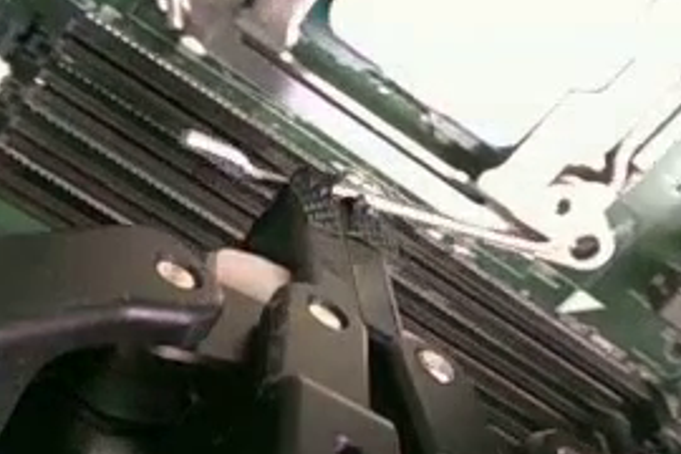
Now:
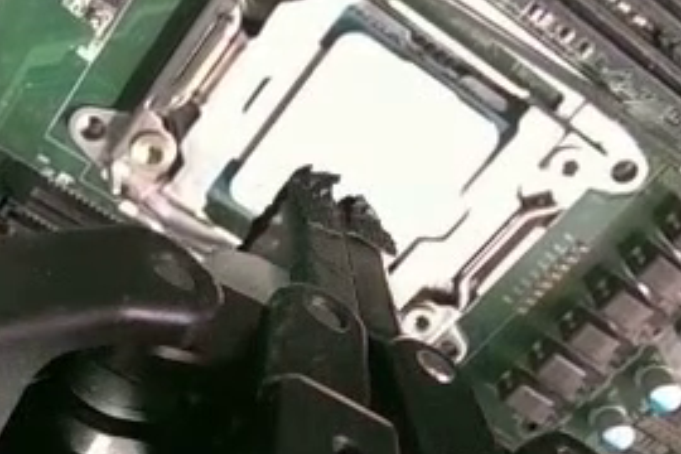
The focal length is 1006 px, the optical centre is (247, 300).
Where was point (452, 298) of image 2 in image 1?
[604, 176]
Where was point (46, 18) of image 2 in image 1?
out of view
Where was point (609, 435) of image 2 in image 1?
out of view
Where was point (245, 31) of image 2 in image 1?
out of view
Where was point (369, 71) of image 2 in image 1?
out of view
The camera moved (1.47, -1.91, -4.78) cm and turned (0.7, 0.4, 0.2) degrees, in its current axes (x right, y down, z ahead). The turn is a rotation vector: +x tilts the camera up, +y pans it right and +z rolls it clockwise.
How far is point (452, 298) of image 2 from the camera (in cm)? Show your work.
Same point in image 1: (604, 176)
Lens distortion: small
Without the rotation = (604, 176) rotated by (-0.7, -0.4, -0.2) degrees = (595, 188)
Shift in x = 595 - 452 = 143 px
Pixels from centre = 595 - 247 = 348 px
Depth = (focal length · move right - pixels from centre · move ahead) / shift = (1006 · 1.47 - 348 · (-4.78)) / 143 = (1478.82 - (-1663.44)) / 143 = 3142.26 / 143 = 22.0 cm
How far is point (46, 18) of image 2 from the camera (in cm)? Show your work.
Same point in image 1: out of view, so can't triangulate
Depth ≈ 19.4 cm
